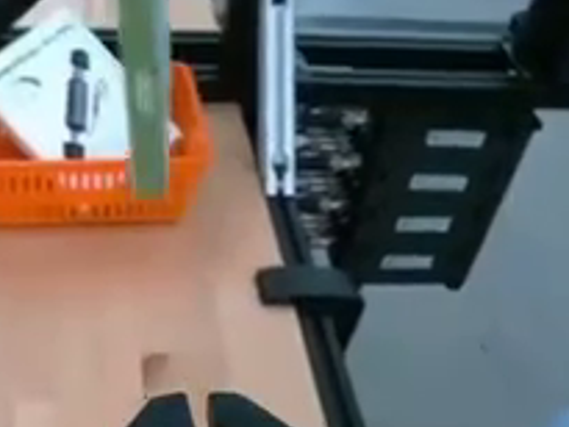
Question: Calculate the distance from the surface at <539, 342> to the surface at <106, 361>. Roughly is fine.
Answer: Around 55 in, point to point.

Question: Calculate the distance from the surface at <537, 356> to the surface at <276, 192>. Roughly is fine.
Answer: Around 48 in, point to point.

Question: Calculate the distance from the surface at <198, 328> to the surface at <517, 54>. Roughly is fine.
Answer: Around 15 in, point to point.

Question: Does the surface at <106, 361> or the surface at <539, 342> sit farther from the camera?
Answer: The surface at <539, 342> is more distant.

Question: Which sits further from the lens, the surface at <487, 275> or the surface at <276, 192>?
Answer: The surface at <487, 275> is more distant.

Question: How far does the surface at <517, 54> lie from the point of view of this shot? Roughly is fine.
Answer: 30 in or so.

